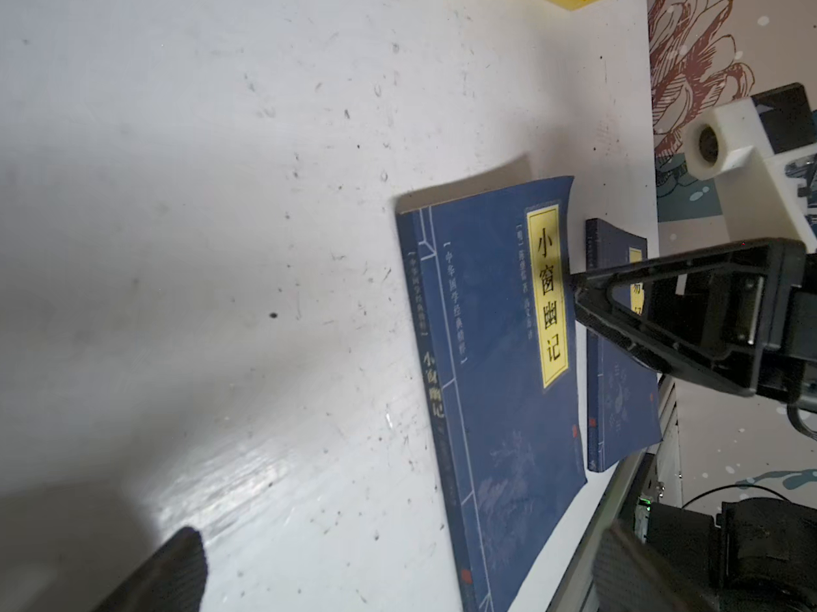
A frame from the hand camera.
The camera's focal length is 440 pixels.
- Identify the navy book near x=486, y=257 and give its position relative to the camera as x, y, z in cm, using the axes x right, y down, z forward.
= (3.9, -1.6, 19.8)
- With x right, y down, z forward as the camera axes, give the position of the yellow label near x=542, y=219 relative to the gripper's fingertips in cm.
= (7.8, -8.9, 14.4)
